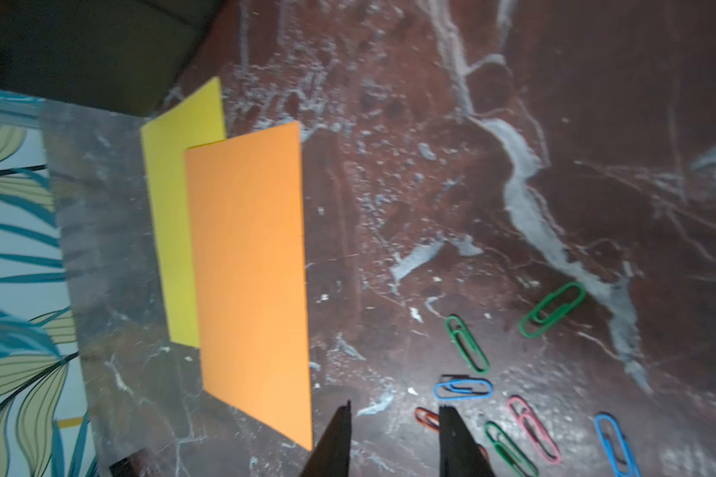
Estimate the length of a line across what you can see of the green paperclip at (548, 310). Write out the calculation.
Actual size ≈ 2.9 cm
Opposite edges: (521, 333), (581, 285)
Apparent size = √((581 - 521)² + (333 - 285)²) = 77 px
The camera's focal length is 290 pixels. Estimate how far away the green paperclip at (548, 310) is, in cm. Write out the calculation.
Depth = focal length · actual size / apparent size = 290 · 2.9 / 77 = 10.9 cm
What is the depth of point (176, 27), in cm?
21.0
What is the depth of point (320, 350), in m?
0.19
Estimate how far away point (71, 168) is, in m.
0.46
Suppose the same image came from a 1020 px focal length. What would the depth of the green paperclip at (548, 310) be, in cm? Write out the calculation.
Depth = focal length · actual size / apparent size = 1020 · 2.9 / 77 = 38.4 cm
